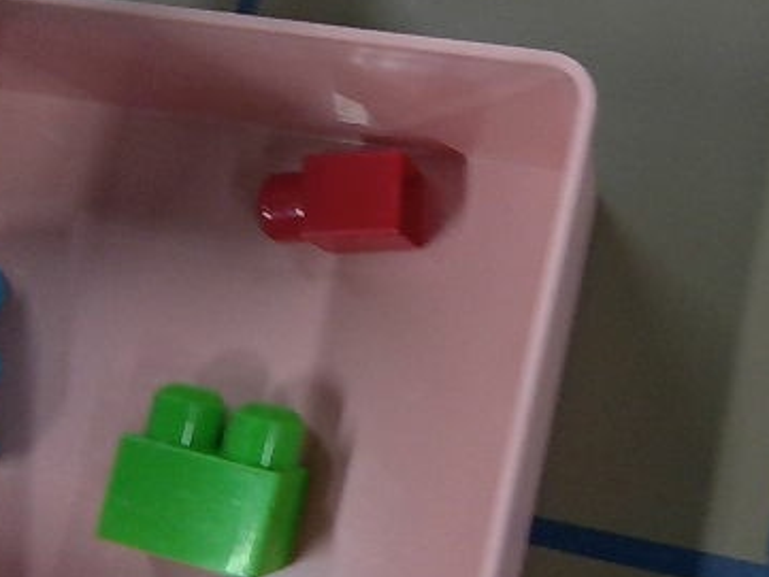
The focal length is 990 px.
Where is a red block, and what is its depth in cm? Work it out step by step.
Pixel: (356, 199)
Edges: (258, 211), (425, 192)
Size in the image = sqrt((425 - 258)^2 + (211 - 192)^2) = 168 px
Actual size: about 6.3 cm
Distance from the camera = focal length * actual size / size in the image = 990 * 6.3 / 168 = 37.1 cm
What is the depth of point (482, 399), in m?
0.363
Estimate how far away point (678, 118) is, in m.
0.366
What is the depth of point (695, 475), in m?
0.344
